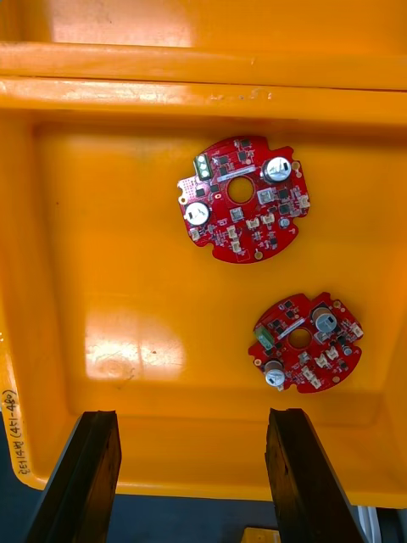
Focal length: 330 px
### Identify whichever of the handwritten black marking at (x=18, y=426) and pixel (x=195, y=377) lies farther from the camera.
1. the handwritten black marking at (x=18, y=426)
2. pixel (x=195, y=377)
2.

### From this vantage point, how far off is the yellow bin at (x=101, y=280)?
1. 123 millimetres
2. 276 millimetres
3. 184 millimetres
2.

### Please report the distance between the lens and pixel (x=304, y=383).
1. 752 millimetres
2. 289 millimetres
3. 466 millimetres
4. 179 millimetres
2.

### Is distance camera to pixel (x=170, y=62) smaller than 100 millimetres?
1. No
2. Yes
1.

